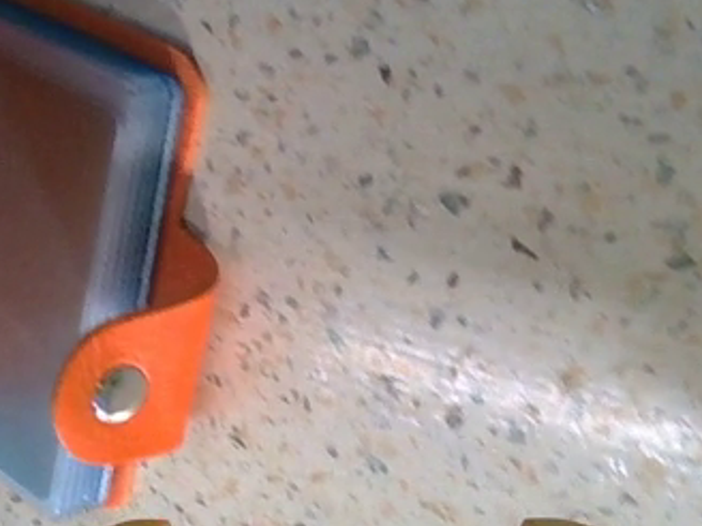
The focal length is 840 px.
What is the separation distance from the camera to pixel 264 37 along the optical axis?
131 millimetres

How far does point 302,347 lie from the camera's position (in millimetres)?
144

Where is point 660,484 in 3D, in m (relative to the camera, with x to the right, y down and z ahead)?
(0.043, 0.031, 0.117)

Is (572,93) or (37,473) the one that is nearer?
(572,93)

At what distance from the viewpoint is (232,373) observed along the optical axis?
0.153 m

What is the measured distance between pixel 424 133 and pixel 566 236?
2.5 cm

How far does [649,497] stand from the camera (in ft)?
0.389

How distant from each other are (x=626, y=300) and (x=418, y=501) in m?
0.051

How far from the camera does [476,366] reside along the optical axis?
0.127 metres

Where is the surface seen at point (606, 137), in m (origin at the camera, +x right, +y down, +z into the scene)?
(0.033, -0.016, 0.109)

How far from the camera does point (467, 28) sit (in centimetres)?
11.4

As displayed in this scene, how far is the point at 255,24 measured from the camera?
0.131 metres

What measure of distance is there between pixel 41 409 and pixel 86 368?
0.114 feet

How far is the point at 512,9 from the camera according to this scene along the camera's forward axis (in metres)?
0.110

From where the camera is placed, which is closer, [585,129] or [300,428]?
[585,129]

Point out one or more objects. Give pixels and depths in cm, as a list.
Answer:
- card holder [9, 244]: 15.3 cm

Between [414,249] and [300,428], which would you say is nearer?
[414,249]

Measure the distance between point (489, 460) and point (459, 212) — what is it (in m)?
0.039
